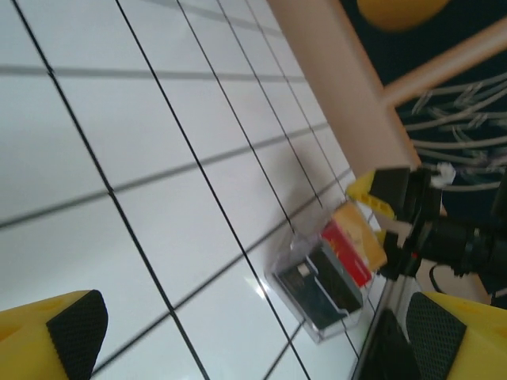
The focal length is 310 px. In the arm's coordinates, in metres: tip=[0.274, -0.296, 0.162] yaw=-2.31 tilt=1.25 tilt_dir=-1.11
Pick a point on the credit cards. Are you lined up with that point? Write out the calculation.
Credit cards: pixel (353, 241)
Going straight down, the gripper lands at: (68, 356)
Gap right in the picture ~ 0.246 m
Gap up in the picture ~ 0.138 m
Picture right, in the arm's axes = (cos(yaw), sin(yaw)) = (cos(-2.31), sin(-2.31)) = (-0.674, -0.739)
Picture up, in the arm's axes = (-sin(yaw), cos(yaw)) = (0.739, -0.674)
Move = gap right * picture right + gap up * picture up = 0.246 * (-0.674, -0.739) + 0.138 * (0.739, -0.674) = (-0.064, -0.275) m
Goal = tip + move = (0.274, -0.296) + (-0.064, -0.275) = (0.210, -0.571) m
Distance to move = sqrt((-0.064)**2 + (-0.275)**2) = 0.282 m
Lined up (within 0.02 m)? 0.282 >= 0.02, so no
